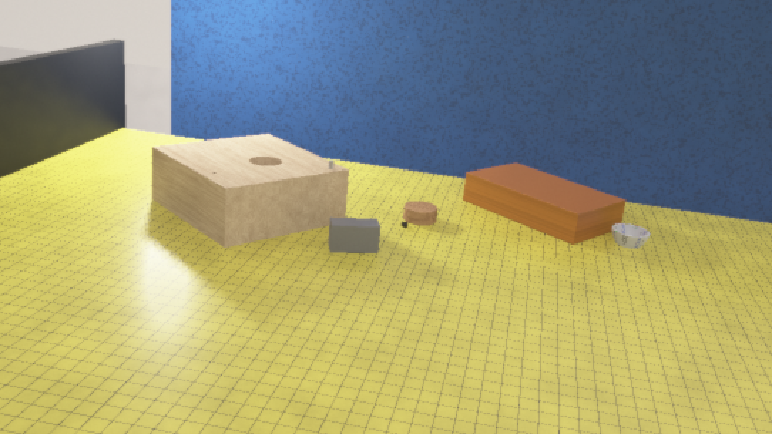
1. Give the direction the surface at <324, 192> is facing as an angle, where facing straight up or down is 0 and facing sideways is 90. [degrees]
90
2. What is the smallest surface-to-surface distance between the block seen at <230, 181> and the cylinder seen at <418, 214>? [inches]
3.5
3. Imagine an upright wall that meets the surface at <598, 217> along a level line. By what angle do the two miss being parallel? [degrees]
1
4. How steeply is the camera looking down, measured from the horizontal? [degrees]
20
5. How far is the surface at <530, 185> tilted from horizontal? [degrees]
0
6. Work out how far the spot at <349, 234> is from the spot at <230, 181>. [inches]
6.4
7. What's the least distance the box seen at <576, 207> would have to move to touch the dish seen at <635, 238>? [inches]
0.5
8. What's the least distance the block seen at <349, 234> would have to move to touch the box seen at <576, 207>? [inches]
9.8
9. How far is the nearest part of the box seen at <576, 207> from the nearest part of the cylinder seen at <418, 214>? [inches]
4.0
